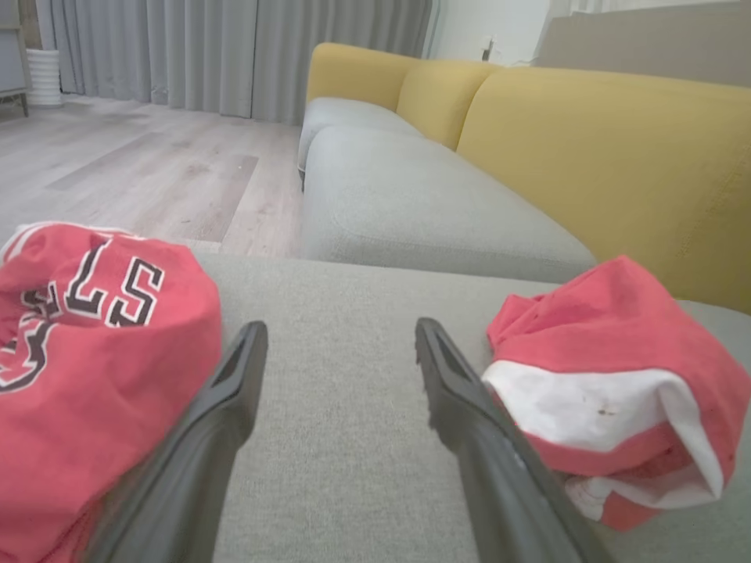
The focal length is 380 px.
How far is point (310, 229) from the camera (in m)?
0.815
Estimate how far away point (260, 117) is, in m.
3.549
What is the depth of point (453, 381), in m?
0.079
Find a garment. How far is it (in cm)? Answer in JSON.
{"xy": [612, 390], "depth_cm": 16.0}
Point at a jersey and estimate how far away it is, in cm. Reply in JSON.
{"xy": [57, 367], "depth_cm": 17.3}
